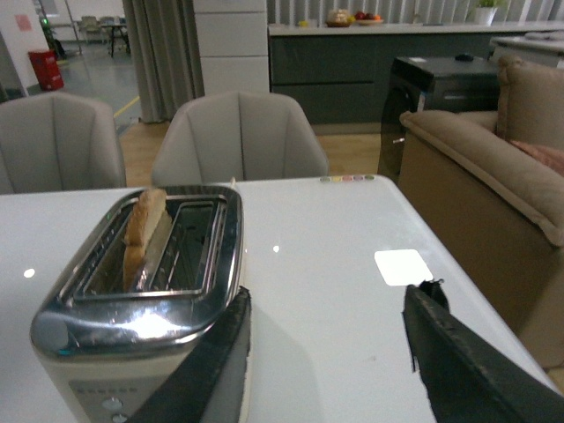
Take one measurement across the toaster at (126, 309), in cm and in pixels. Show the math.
Actual size: about 25.5 cm
Edge pixels: (60, 392), (226, 187)
Size in the image = sqrt((226 - 60)^2 + (392 - 187)^2) = 264 px
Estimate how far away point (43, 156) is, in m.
1.007
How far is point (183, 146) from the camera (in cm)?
97.9
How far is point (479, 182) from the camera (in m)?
1.210
